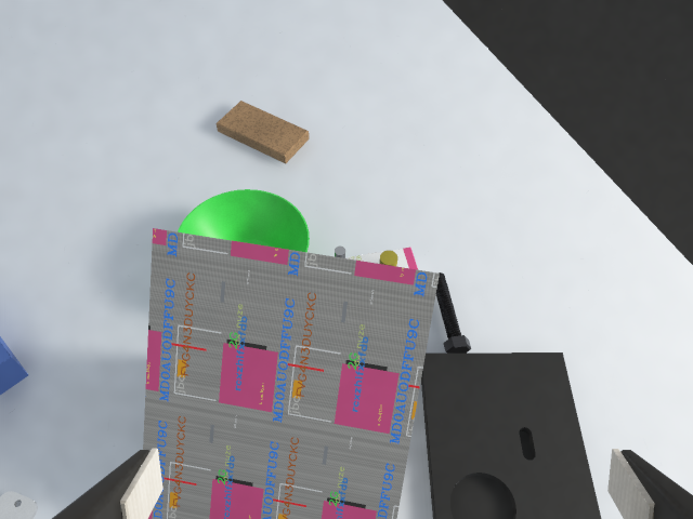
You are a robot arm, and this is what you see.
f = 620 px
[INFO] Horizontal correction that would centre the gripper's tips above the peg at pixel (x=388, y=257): 21 cm
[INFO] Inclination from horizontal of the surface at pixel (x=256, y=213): 52°
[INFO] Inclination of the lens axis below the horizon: 55°
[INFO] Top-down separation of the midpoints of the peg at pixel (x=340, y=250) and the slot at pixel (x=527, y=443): 15 cm
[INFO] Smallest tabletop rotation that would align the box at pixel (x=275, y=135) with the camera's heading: 59°
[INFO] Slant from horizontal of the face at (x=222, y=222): 52°
